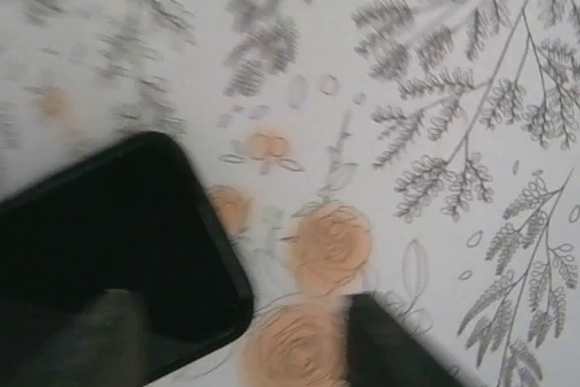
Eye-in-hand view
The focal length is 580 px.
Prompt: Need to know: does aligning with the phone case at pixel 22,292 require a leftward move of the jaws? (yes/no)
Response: yes

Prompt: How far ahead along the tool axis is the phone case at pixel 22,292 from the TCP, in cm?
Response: 7.7 cm

